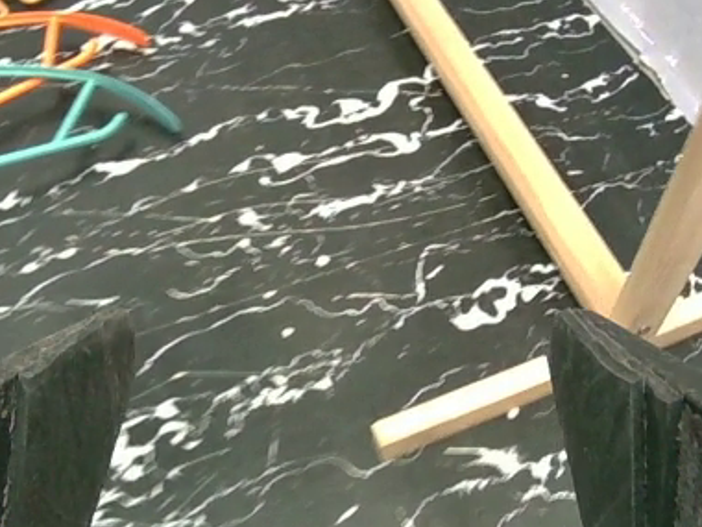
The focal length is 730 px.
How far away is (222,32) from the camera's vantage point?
1.773 ft

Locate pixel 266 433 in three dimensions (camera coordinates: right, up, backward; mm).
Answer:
(-42, -85, -369)

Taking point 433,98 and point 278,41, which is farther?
point 278,41

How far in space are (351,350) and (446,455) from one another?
7.5 centimetres

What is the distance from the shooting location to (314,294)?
411 millimetres

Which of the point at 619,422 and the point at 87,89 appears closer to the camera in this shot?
the point at 619,422

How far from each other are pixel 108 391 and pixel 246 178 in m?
0.334

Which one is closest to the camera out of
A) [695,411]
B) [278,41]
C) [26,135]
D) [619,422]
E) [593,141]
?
[695,411]

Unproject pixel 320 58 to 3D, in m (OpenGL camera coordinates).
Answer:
(-0.022, 0.147, -0.517)

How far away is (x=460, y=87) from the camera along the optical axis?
1.509 ft

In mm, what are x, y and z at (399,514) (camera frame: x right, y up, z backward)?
(23, -117, -343)

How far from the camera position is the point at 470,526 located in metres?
0.337

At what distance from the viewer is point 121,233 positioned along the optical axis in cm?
44.4

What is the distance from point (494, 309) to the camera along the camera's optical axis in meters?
0.398

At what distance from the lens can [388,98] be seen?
0.490 metres

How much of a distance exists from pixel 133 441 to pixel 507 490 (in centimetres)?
18.6

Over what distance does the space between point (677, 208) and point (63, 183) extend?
36.9cm

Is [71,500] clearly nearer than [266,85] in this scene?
Yes

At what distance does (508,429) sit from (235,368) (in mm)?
145

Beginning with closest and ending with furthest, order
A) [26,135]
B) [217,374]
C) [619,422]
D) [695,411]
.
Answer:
[695,411], [619,422], [217,374], [26,135]

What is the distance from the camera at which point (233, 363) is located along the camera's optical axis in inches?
15.43

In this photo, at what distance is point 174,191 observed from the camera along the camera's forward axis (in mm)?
459

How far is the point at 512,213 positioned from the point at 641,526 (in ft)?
1.126
